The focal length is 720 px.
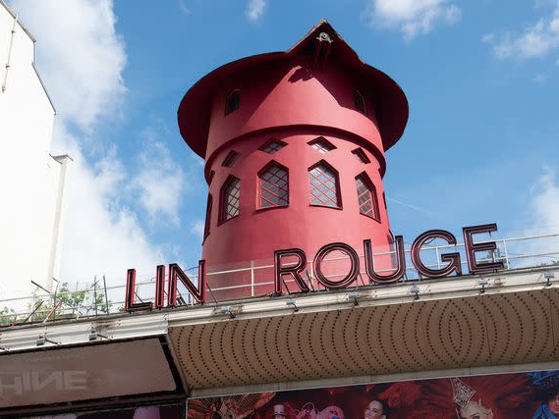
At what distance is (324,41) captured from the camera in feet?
46.9

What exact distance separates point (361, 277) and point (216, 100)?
6043mm

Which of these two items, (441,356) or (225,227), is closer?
(441,356)

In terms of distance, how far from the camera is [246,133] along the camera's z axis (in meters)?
14.2

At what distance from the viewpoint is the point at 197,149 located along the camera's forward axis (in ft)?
56.0

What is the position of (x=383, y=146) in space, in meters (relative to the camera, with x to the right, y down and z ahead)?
(2.47, -1.49, 16.99)

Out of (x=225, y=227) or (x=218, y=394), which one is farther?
(x=225, y=227)

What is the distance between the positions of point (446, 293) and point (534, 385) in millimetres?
1914

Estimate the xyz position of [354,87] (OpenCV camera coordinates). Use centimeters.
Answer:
(158, -258, 1519)

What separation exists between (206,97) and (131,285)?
5.59 metres

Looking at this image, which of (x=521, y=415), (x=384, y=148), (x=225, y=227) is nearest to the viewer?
(x=521, y=415)

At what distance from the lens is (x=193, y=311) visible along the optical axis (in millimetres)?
11018

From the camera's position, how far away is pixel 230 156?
14.5m

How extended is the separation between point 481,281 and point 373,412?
2.58 m

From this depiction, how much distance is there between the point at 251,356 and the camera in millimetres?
11079

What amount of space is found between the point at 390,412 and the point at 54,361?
5454 millimetres

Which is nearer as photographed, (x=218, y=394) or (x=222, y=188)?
(x=218, y=394)

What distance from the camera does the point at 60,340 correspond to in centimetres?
1136

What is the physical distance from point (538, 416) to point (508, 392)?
0.51 m

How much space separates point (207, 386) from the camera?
11565mm

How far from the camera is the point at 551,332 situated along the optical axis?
1023 cm

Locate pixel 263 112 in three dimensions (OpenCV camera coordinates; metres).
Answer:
(-0.31, -1.94, 14.28)

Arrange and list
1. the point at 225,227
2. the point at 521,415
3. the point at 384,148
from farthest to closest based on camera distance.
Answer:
the point at 384,148
the point at 225,227
the point at 521,415
